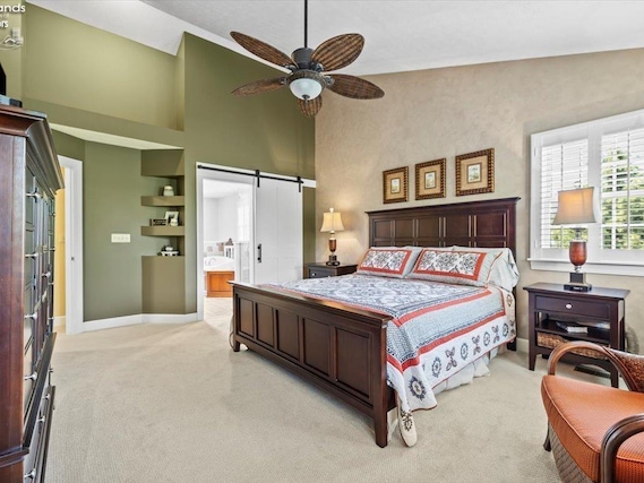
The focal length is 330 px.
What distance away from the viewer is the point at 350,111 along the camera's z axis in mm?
5335

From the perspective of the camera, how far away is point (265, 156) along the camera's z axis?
5.46 meters

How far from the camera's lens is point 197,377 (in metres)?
2.86

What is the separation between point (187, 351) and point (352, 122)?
13.1 feet

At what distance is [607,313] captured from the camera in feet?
8.07

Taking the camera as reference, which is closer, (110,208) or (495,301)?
(495,301)

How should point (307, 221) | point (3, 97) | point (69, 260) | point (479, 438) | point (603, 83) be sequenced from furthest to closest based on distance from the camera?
point (307, 221) → point (69, 260) → point (603, 83) → point (479, 438) → point (3, 97)

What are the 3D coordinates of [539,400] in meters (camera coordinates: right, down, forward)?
(1.54, 1.13, 2.31)

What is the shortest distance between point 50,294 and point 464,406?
2887 millimetres

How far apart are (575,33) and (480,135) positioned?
47.1 inches

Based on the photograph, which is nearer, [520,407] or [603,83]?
[520,407]

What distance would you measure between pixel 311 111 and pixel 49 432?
2.85 meters

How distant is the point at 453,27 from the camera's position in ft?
9.71

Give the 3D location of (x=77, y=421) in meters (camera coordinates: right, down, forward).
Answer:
(-1.55, 1.15, 2.19)

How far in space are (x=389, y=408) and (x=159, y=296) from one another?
3902mm

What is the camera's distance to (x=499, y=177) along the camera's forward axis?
358 centimetres

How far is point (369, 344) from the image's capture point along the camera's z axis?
197cm

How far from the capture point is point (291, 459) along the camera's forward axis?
177 cm

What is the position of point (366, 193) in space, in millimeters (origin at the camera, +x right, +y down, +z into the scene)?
(681, -724, 5085)

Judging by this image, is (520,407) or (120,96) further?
(120,96)

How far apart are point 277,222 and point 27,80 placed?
3.49 meters

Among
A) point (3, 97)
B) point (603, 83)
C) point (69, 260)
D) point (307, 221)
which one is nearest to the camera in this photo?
point (3, 97)

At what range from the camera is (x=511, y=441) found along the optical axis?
1.87 m
